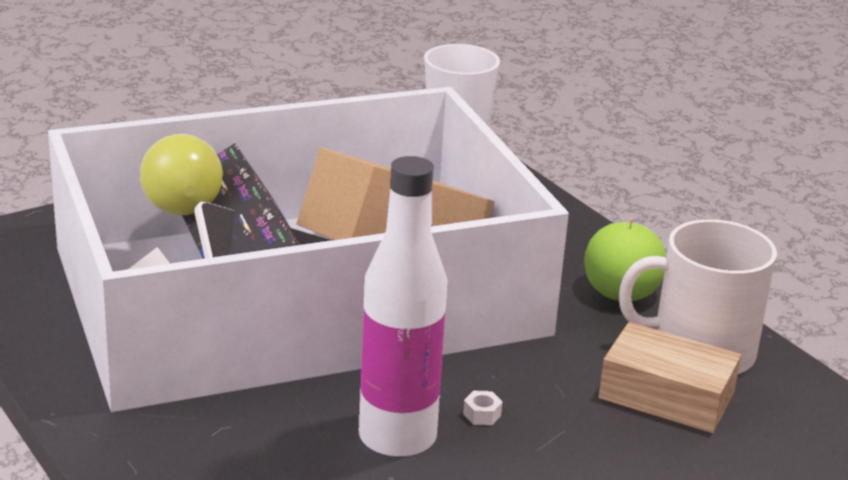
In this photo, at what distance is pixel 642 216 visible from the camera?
3149 mm

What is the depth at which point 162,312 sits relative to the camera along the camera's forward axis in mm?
1128

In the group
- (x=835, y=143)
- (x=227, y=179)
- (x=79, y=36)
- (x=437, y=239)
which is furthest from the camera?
(x=79, y=36)

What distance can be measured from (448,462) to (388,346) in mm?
110

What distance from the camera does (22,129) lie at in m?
3.352

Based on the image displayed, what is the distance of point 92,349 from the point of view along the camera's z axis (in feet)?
3.989

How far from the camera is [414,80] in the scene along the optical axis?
3703 millimetres

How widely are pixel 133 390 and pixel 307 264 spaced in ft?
0.545

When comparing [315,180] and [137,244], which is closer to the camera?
[315,180]

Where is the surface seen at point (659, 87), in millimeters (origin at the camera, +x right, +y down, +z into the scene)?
(591, -383, 3744)

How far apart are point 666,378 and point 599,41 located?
2906mm

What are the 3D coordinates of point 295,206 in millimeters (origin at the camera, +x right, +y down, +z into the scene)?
(-123, -32, 1423)

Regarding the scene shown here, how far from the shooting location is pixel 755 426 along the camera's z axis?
1.183 metres

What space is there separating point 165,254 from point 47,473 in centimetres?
28.9

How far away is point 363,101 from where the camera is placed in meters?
1.394

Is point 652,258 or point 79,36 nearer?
point 652,258

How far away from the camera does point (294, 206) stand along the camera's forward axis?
1.423m
